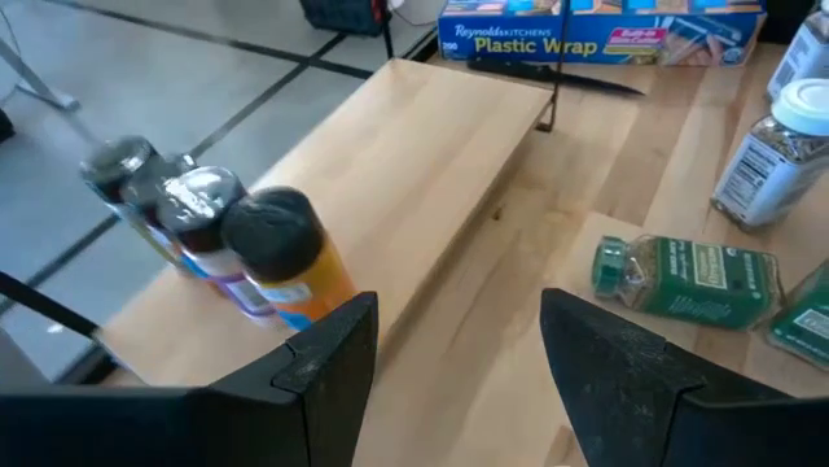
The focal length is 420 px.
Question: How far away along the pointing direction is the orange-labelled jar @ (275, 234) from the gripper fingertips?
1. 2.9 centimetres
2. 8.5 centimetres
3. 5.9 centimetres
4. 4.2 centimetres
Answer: 2

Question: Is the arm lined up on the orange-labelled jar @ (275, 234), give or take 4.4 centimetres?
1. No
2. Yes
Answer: 1

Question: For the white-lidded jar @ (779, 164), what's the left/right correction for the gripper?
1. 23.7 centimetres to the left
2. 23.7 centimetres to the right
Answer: 2

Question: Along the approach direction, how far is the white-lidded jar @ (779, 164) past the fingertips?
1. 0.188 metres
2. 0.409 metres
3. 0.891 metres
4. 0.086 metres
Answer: 1

